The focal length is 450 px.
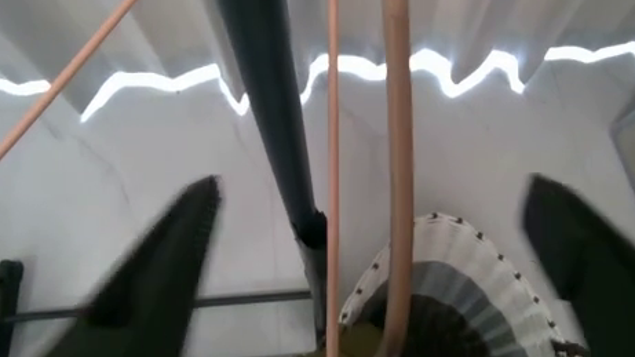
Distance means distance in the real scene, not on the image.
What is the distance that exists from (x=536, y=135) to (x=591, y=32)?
29.4cm

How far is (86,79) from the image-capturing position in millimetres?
1170

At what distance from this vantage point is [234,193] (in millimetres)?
1123

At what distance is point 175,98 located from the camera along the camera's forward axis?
122.7cm

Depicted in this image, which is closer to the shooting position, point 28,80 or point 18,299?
point 18,299

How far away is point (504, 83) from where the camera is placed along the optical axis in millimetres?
1213

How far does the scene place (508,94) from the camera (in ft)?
3.95

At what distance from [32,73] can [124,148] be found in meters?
0.31

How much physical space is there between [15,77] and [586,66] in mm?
1553

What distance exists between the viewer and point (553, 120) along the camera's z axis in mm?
1176

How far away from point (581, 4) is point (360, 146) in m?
0.62

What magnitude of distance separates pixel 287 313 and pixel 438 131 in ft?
1.98

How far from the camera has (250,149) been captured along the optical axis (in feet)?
3.83

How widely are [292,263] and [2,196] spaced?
754 mm

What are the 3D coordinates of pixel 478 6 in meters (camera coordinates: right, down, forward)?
(0.364, -0.388, 1.001)

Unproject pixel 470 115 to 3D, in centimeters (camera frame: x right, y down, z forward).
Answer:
(41.2, -17.0, 118.5)

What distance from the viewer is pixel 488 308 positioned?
733 millimetres

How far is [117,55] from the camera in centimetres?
117.3

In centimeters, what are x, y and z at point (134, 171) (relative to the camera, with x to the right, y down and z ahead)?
(-46.6, -1.7, 115.6)
